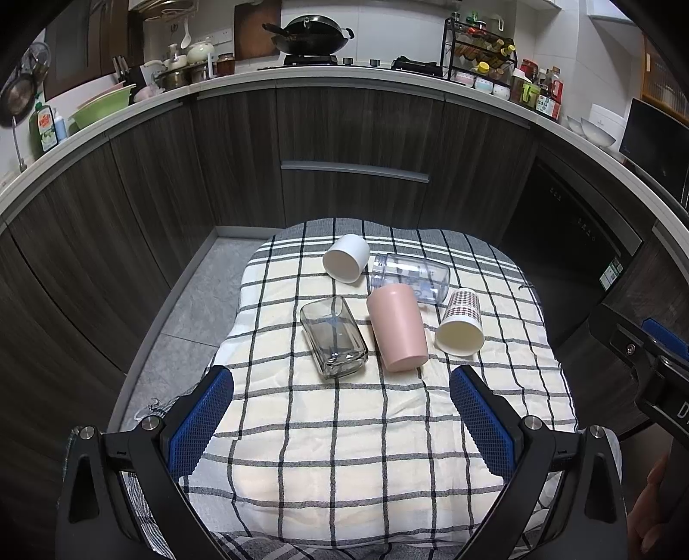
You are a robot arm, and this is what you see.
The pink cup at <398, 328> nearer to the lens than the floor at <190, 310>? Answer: Yes
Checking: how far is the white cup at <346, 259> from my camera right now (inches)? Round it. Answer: 17in
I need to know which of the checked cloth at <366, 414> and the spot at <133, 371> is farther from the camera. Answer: The spot at <133, 371>
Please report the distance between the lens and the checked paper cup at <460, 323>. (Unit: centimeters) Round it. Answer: 34cm
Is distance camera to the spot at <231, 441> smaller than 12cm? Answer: No
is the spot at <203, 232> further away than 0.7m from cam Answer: Yes
